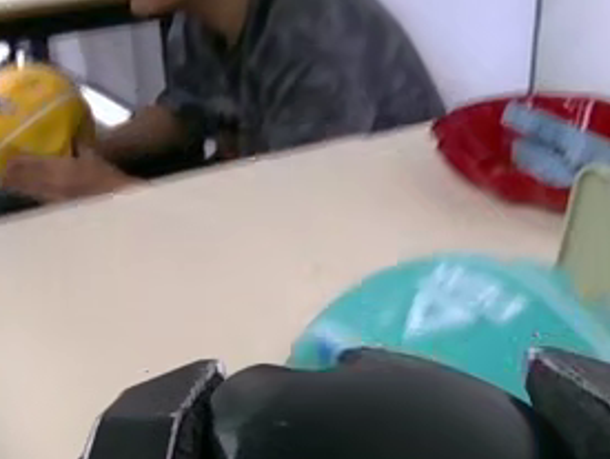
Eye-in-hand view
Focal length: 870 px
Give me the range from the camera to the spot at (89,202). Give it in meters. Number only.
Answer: 0.872
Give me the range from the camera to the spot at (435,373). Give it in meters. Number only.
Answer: 0.086
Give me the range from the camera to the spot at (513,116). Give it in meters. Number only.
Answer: 0.918
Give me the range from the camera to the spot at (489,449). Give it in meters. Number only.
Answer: 0.076
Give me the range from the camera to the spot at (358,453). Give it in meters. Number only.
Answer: 0.074
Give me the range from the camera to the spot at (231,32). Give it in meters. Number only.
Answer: 1.356
